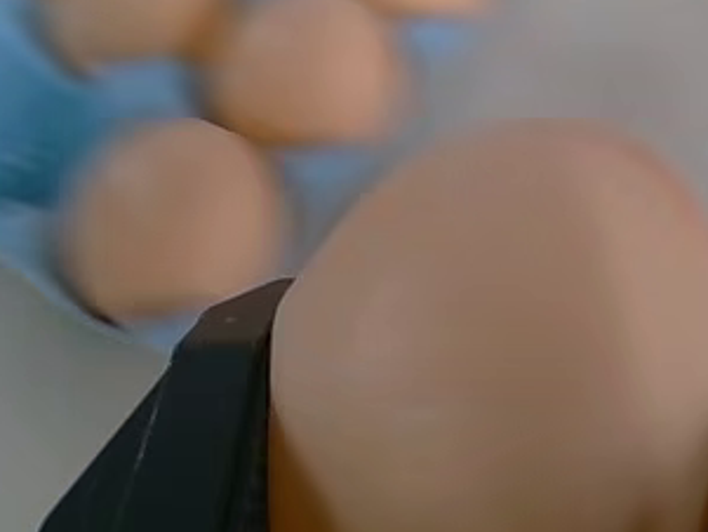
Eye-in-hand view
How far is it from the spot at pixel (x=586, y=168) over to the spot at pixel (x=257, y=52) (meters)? 0.14 meters
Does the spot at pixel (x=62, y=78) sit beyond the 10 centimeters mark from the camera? yes
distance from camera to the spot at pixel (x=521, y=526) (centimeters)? Roughly 7 centimeters from the viewpoint.
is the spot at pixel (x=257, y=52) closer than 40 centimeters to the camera yes
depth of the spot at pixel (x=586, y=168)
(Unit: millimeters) Depth: 73 millimeters.
